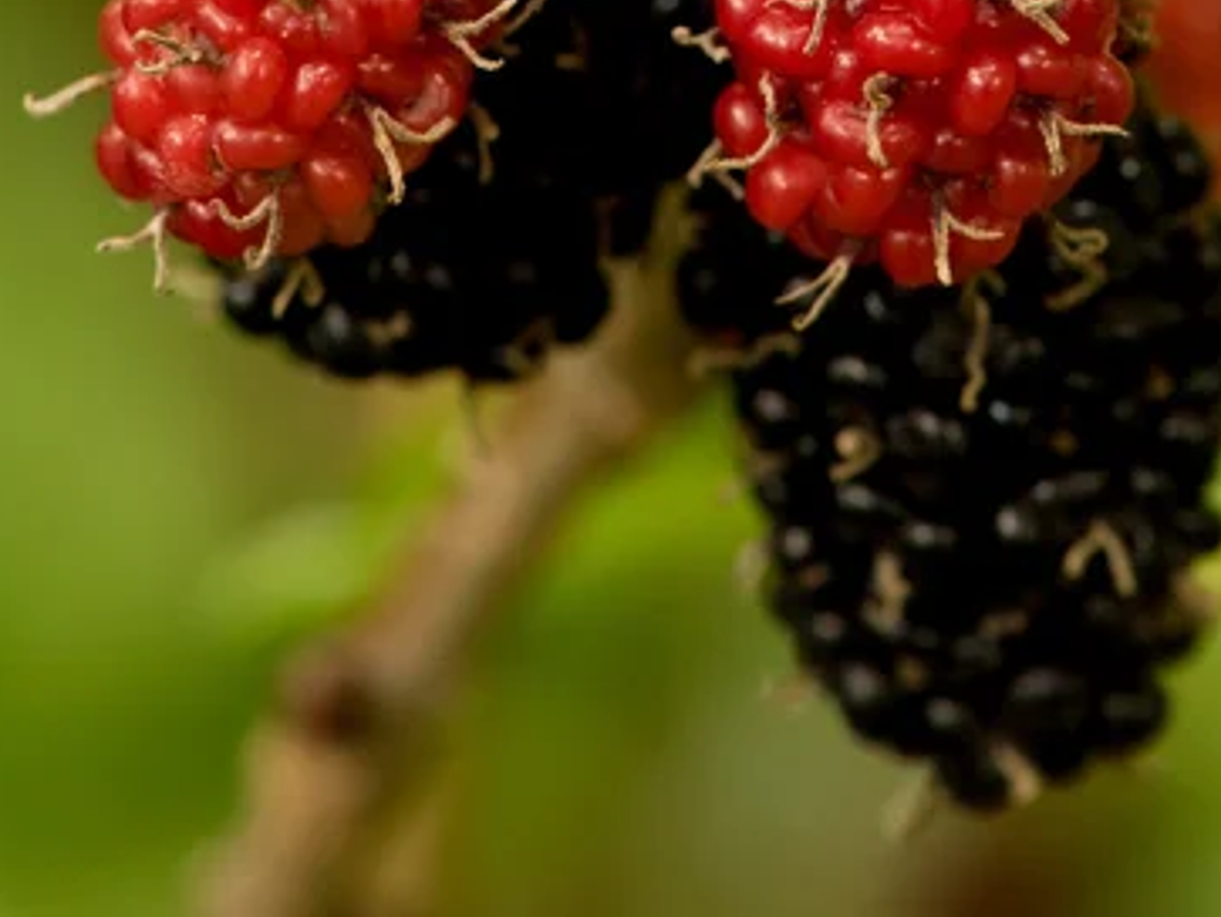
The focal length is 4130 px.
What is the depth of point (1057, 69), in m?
0.107
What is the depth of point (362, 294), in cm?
11.7
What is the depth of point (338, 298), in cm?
11.8
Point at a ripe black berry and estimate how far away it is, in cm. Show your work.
Pixel: (996, 466)
Edge pixels: (922, 756), (1145, 109)
Apparent span = √((1145 - 922)² + (756 - 109)²) = 684 px
Physical span ≈ 2.0 cm
Distance from the camera = focal length × physical span / apparent span = 4130 × 2.0 / 684 = 12.1 cm
